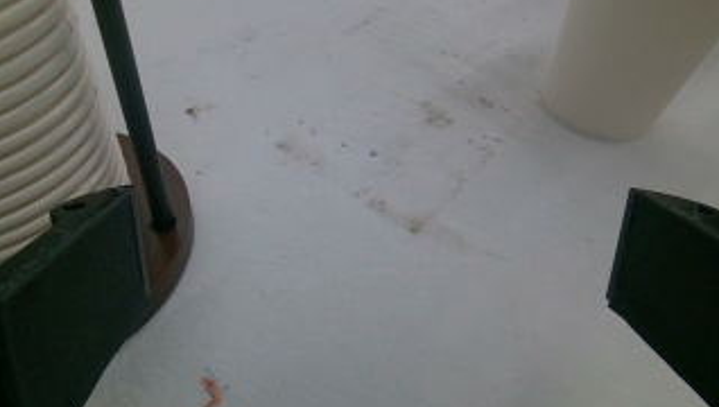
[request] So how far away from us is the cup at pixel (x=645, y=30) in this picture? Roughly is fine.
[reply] 197 mm.
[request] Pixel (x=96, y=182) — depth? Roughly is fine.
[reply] 137 mm.
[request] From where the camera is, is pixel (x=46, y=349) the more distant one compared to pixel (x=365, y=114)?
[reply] No.
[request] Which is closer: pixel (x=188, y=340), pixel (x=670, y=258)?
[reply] Pixel (x=670, y=258).
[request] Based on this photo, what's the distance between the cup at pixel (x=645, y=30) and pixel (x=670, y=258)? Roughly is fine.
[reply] 157 mm.
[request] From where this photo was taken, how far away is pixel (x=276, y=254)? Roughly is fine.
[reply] 173 mm.
